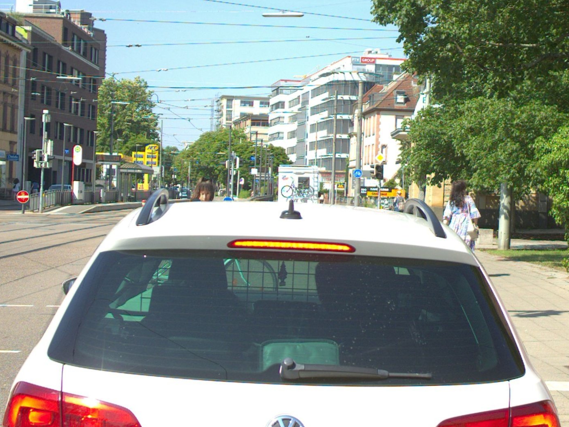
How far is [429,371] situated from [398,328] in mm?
139

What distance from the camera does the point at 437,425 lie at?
3633 millimetres

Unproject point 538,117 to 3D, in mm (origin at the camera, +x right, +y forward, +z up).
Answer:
(6929, 38053, 2620)

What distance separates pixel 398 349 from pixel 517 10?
80.7ft

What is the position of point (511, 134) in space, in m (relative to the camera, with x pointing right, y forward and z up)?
(6.33, 38.91, 2.18)

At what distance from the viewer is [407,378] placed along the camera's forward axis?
3713mm

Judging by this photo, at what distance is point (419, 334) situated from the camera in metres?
3.74

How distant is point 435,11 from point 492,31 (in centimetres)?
264

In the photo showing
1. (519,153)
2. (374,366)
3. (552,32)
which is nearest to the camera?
(374,366)

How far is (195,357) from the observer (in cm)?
385

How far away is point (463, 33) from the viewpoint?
2768 cm

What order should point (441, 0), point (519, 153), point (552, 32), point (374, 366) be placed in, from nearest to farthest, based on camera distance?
point (374, 366), point (441, 0), point (552, 32), point (519, 153)

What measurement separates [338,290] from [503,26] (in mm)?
22052

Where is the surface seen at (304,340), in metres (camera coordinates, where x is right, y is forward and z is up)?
(0.06, 3.94, -0.36)

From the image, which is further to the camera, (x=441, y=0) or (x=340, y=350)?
(x=441, y=0)

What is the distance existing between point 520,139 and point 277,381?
3523cm

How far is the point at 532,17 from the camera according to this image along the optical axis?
25845mm

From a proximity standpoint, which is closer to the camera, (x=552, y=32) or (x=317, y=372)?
(x=317, y=372)

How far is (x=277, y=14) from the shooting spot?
2284 inches

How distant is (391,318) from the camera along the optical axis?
3.88 m

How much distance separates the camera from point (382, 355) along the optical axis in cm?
367

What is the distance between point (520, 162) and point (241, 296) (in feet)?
119

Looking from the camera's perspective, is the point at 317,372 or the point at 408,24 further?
the point at 408,24
